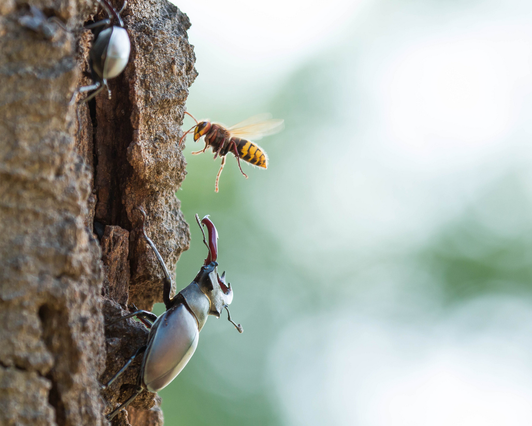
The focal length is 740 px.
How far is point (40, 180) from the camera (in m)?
0.123
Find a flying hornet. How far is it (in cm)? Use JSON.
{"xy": [236, 140], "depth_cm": 22.2}
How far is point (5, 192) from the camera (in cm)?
12.1
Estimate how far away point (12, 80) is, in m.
0.122
